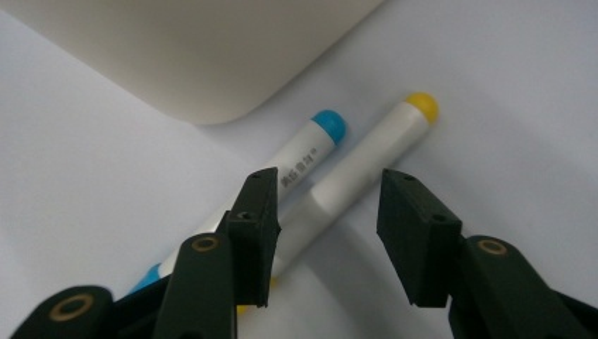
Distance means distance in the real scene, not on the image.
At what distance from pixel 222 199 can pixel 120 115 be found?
67 millimetres

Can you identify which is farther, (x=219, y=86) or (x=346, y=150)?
(x=346, y=150)

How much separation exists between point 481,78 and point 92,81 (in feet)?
0.594

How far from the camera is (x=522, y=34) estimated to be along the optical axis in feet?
0.425

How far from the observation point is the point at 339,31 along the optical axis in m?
0.123

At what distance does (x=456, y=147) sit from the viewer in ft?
0.401

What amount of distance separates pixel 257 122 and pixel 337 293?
0.078 meters

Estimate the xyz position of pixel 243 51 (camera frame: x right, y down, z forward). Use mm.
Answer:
(-17, -35, 92)

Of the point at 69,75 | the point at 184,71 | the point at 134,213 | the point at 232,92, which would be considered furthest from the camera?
the point at 69,75

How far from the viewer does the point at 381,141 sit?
0.374 feet

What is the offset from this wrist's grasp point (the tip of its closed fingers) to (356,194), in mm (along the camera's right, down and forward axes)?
(12, 3, 2)

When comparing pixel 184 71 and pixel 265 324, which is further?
pixel 265 324

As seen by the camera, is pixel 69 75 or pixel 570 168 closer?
pixel 570 168

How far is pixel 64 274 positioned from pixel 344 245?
12.0 centimetres

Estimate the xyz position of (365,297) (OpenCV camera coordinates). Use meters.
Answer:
(0.025, 0.048, 0.114)

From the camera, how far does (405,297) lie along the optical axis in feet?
0.368

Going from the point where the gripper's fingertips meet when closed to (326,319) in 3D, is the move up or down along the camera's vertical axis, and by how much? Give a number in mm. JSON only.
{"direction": "down", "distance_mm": 49}

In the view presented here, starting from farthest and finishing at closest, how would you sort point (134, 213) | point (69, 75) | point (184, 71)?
point (69, 75) → point (134, 213) → point (184, 71)

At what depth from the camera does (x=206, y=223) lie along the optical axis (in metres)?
0.098

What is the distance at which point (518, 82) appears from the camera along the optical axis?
0.410 ft

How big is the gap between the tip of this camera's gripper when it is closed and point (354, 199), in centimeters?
1.4

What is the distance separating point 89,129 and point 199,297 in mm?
132

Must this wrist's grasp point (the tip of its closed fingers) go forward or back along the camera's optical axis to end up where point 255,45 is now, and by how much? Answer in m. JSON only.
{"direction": "back", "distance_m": 0.019}

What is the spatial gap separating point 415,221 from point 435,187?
2.10 inches

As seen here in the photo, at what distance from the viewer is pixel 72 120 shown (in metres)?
0.148

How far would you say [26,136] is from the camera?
14.9 centimetres

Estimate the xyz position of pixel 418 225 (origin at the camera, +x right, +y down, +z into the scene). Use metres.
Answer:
(0.028, 0.013, 0.072)
